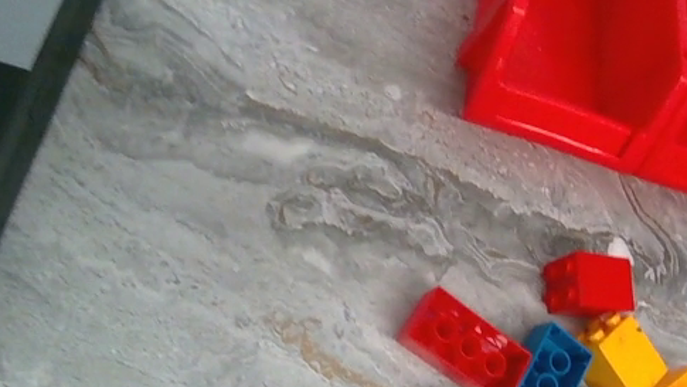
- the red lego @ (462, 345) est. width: 1.3 in.
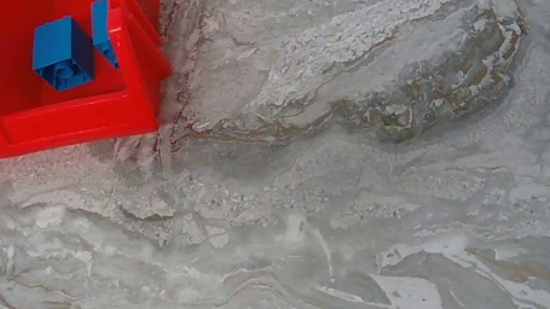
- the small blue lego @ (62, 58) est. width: 1.6 in.
